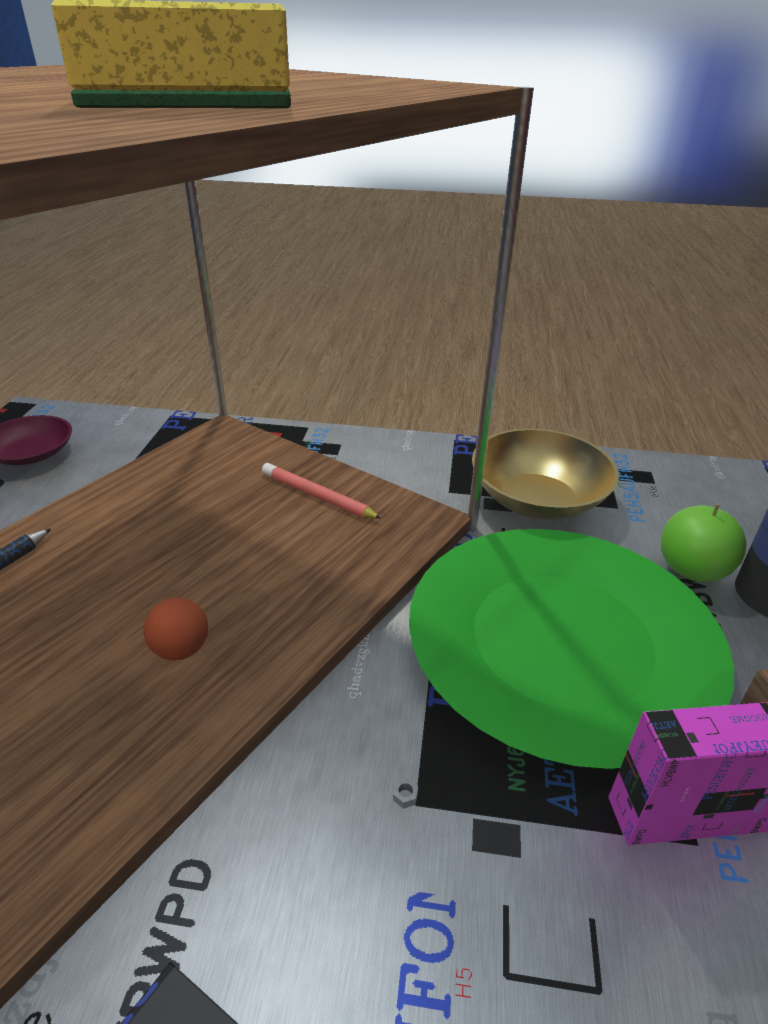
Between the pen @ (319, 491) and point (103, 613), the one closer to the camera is point (103, 613).
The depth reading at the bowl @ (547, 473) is 63 cm.
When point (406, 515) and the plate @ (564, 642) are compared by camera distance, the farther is point (406, 515).
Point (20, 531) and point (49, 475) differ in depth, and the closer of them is point (20, 531).
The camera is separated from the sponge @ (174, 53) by 26 cm.
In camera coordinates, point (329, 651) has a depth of 44 cm.
